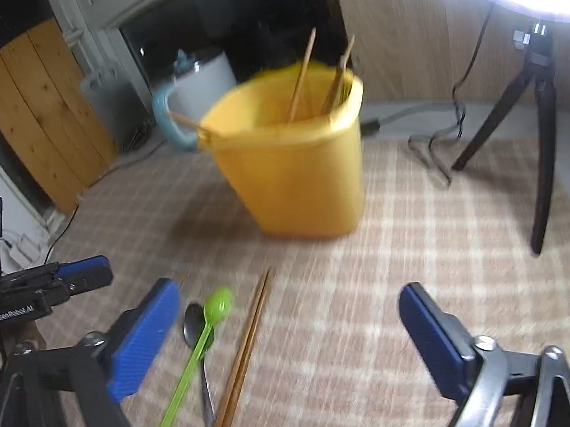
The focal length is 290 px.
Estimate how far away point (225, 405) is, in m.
0.196
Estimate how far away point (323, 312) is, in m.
0.241
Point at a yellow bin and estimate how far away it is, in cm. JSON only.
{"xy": [295, 176], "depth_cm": 23.2}
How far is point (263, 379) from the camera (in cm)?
21.0
